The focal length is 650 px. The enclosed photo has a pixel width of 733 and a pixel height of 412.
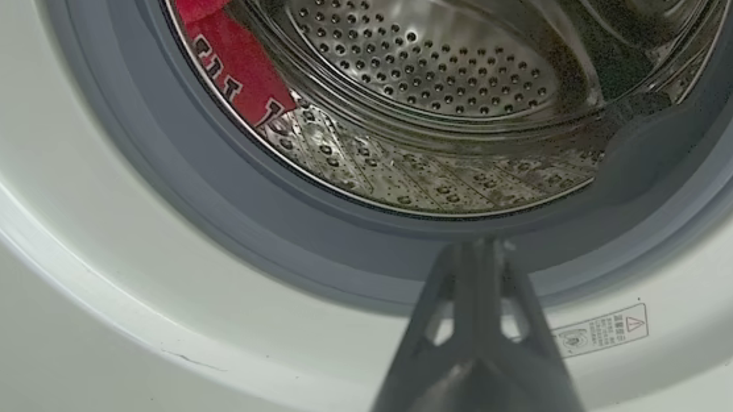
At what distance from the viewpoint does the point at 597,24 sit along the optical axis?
0.628 meters

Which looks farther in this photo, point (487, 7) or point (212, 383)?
point (487, 7)

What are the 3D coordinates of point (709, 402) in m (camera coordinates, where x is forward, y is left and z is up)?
(0.348, -0.199, -0.116)

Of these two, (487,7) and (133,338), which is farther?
(487,7)

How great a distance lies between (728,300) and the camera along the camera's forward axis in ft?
1.069

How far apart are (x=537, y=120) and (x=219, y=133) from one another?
1.378 feet

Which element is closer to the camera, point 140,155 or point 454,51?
point 140,155

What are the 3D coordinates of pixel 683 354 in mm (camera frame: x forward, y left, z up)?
(345, -180, -86)

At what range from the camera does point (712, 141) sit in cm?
28.7

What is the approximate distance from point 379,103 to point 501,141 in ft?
0.470

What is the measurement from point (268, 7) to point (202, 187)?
0.399 metres

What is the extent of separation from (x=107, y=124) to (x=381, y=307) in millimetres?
169

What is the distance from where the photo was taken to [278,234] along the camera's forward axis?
0.365 metres

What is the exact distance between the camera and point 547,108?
2.298ft

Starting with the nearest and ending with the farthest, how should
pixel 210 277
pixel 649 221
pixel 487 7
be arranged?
pixel 649 221, pixel 210 277, pixel 487 7

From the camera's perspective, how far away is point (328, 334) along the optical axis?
15.74 inches

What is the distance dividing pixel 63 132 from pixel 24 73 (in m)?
0.032

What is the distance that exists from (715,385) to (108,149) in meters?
0.351

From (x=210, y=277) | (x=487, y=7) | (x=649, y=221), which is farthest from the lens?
(x=487, y=7)

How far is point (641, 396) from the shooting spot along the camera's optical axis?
0.356 metres

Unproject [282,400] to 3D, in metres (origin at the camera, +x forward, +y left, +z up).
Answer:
(0.407, 0.050, -0.119)

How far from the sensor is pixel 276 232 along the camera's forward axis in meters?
0.366

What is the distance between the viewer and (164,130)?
0.342m
